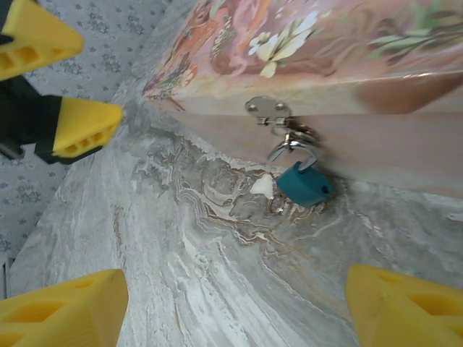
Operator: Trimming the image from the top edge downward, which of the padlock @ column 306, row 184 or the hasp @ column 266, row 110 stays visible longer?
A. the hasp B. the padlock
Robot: B.
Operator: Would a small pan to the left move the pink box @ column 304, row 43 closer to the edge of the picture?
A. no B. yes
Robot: B.
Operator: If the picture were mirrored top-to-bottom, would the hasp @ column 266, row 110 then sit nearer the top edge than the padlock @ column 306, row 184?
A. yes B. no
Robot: B.
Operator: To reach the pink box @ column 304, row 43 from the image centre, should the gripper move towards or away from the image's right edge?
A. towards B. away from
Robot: A.
